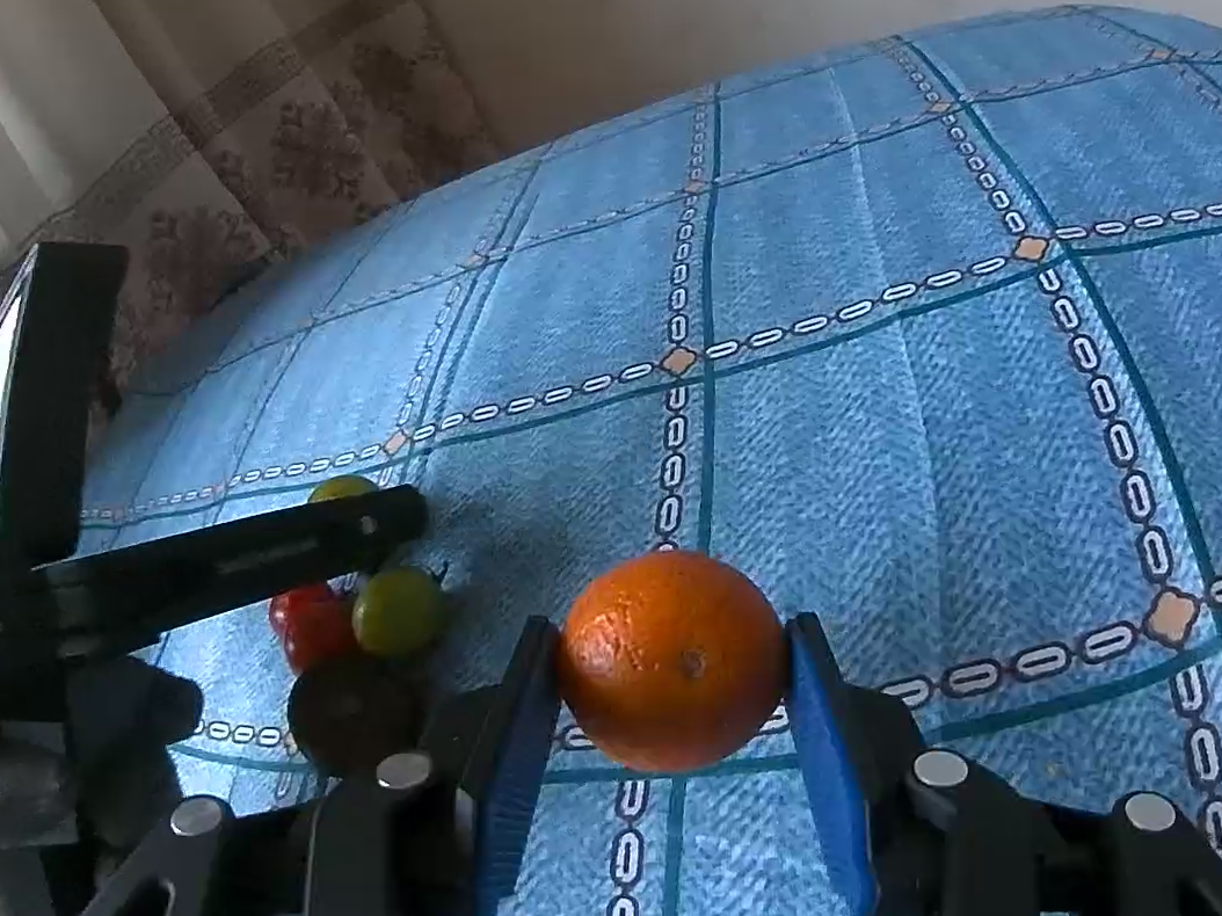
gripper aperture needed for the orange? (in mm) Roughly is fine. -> 37mm
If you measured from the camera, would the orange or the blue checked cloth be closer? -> The orange
